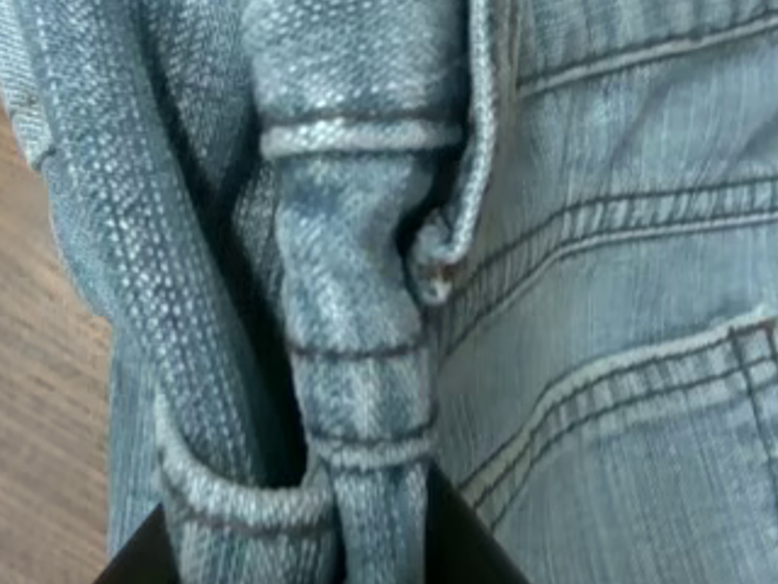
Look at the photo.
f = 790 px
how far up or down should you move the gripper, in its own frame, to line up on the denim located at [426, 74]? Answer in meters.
0.049 meters up

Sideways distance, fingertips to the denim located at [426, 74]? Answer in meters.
0.012 meters right

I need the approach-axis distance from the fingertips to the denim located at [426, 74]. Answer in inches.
Around 0.4 inches

